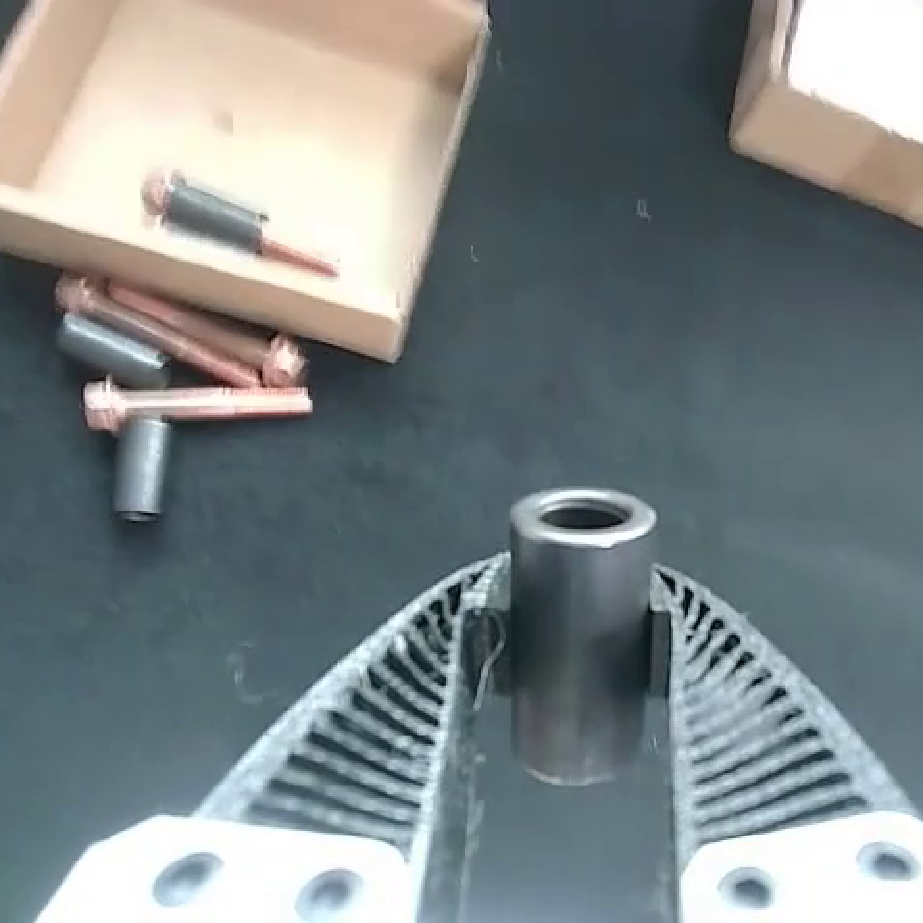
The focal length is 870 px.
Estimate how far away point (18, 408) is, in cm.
31.7
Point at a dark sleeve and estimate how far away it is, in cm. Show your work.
Pixel: (581, 643)
Endpoints: (574, 785), (584, 489)
Apparent size = sqrt((584 - 574)^2 + (785 - 489)^2) = 296 px
Physical size: about 4.2 cm
Depth = focal length * physical size / apparent size = 870 * 4.2 / 296 = 12.3 cm
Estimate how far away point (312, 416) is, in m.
0.35
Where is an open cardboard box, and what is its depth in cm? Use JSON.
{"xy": [400, 212], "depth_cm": 38.3}
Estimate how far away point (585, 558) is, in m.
0.11
